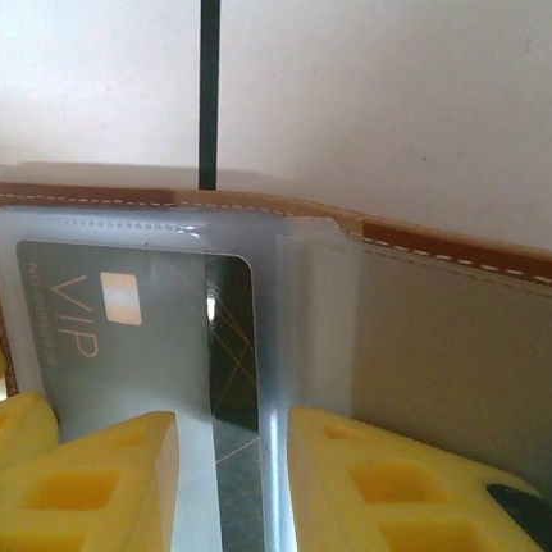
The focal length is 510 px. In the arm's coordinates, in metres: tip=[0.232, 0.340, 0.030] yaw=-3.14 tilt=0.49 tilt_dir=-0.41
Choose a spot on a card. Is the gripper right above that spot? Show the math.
Card: pixel (133, 347)
Where the gripper would land: (254, 408)
Error right in the image ≈ -0.028 m
Error up in the image ≈ 0.009 m
Image right, in the arm's axes = (cos(yaw), sin(yaw)) = (cos(-3.14), sin(-3.14)) = (-1.000, -0.002)
Image up, in the arm's axes = (-sin(yaw), cos(yaw)) = (0.002, -1.000)
Move = error right * image right + error up * image up = -0.028 * (-1.000, -0.002) + 0.009 * (0.002, -1.000) = (0.028, -0.009) m
New position = tip + move = (0.232, 0.340) + (0.028, -0.009) = (0.260, 0.331) m
Distance to move = sqrt(0.028^2 + (-0.009)^2) = 0.029 m
Lined up (within 0.02 m)? 0.029 >= 0.02, so no
